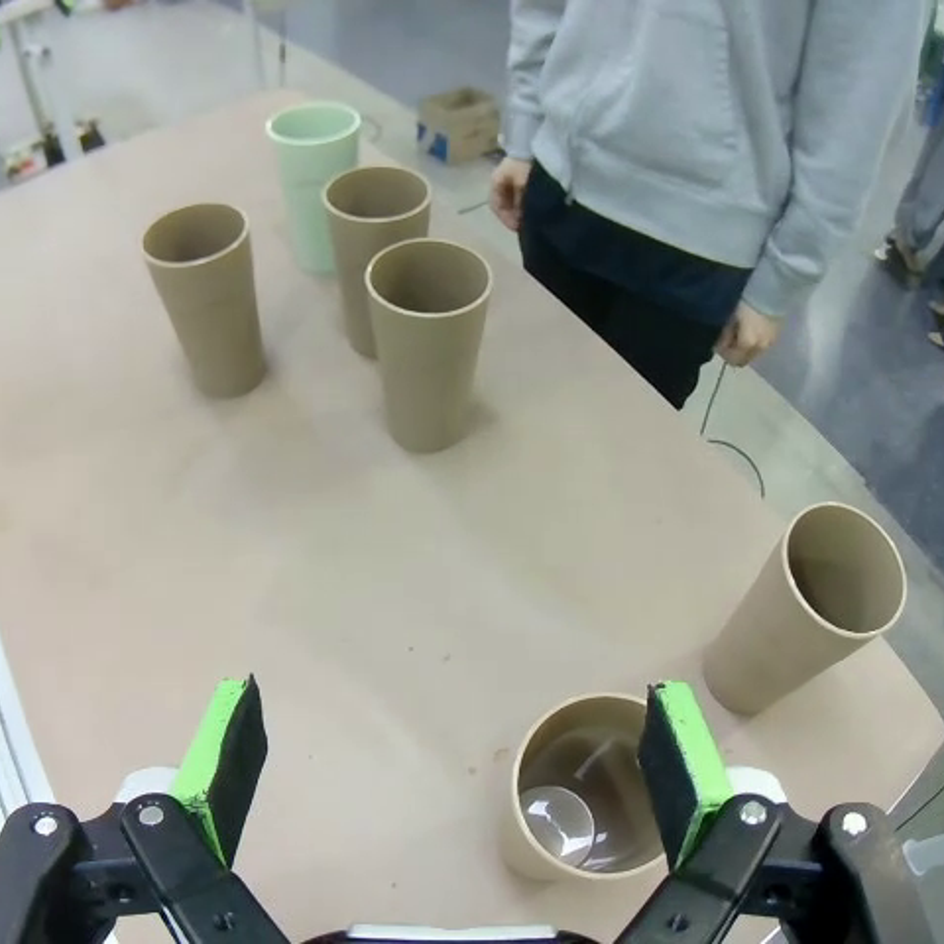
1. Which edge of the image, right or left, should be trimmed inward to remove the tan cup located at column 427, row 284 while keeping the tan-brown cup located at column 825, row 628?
left
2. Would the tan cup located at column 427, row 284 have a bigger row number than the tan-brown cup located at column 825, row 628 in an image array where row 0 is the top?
no
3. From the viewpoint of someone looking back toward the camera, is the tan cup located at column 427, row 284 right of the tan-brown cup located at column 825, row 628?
yes
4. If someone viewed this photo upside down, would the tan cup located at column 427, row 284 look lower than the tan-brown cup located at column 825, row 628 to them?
yes
